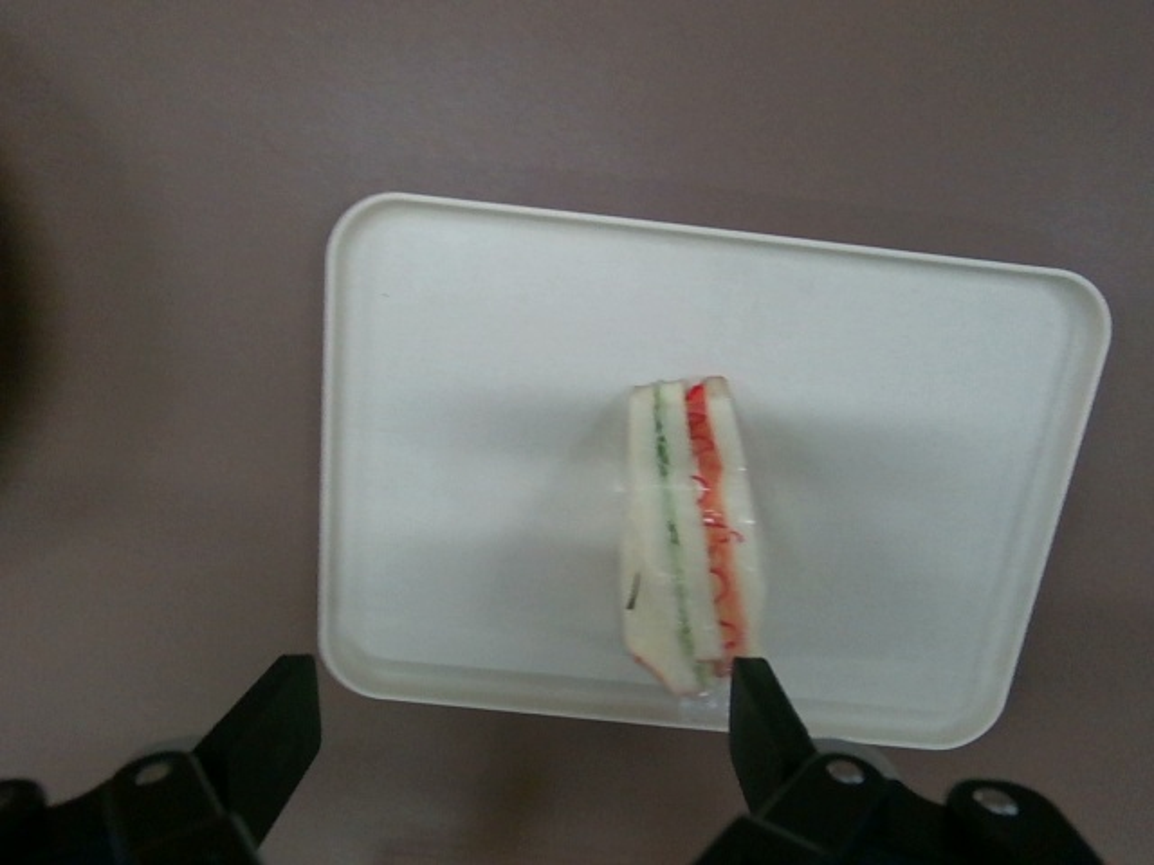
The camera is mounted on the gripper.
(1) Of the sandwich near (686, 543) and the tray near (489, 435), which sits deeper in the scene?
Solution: the tray
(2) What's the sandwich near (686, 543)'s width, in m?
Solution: approx. 0.063 metres
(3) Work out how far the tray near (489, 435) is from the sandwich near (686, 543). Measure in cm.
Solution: approx. 11.9 centimetres
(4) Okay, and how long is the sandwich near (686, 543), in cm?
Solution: approx. 14.4 centimetres
